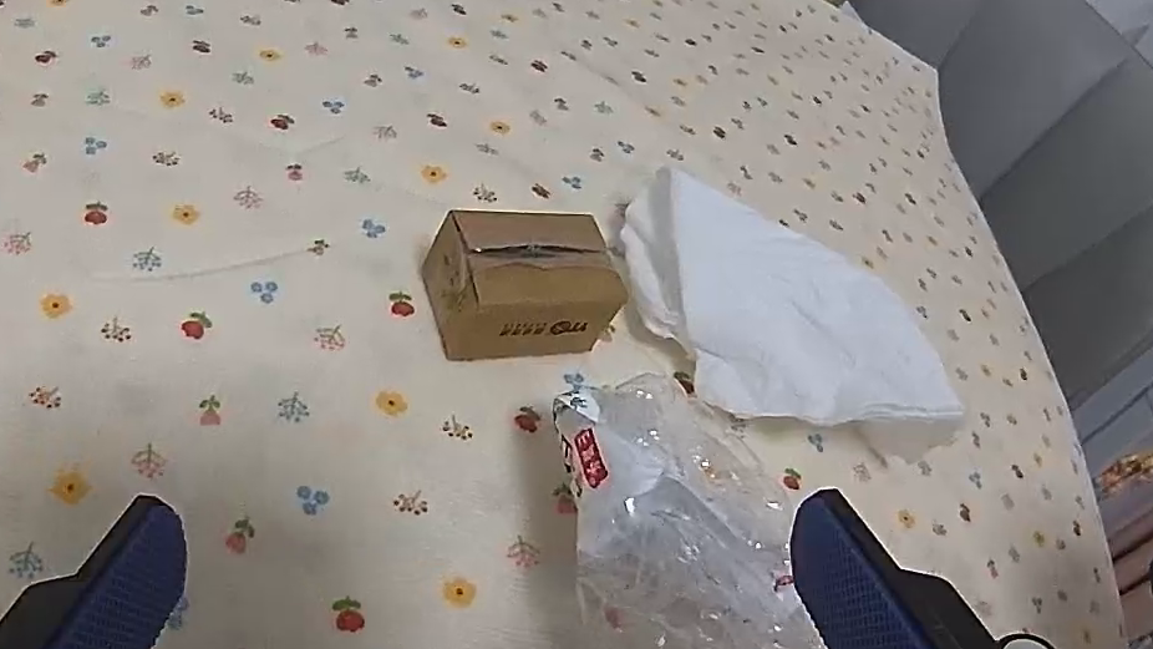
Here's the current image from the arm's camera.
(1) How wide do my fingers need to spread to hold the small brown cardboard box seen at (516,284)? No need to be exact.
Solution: 0.05 m.
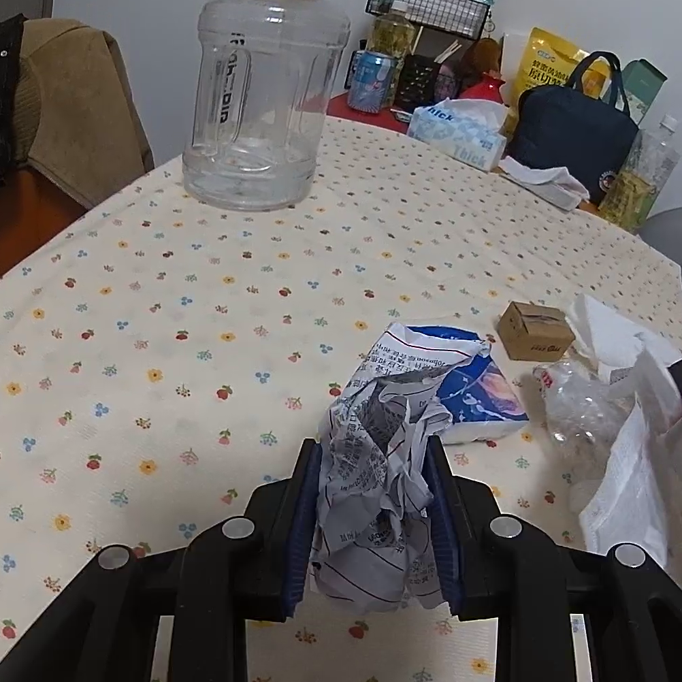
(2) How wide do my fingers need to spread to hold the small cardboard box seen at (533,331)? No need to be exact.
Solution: 0.04 m.
